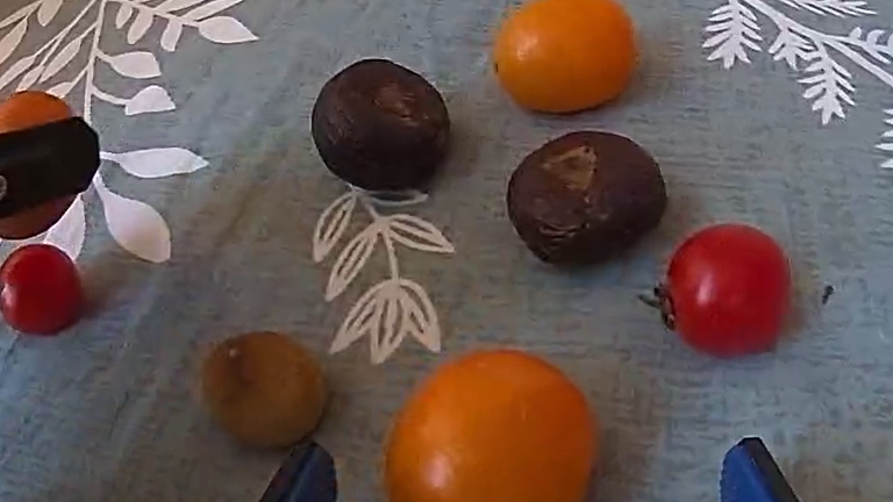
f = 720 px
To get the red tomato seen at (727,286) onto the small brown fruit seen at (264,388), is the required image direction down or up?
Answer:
down
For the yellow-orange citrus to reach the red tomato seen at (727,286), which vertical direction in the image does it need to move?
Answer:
up
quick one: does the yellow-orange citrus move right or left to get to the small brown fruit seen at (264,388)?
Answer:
left
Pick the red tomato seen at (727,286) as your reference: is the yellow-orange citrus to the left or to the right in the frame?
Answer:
left
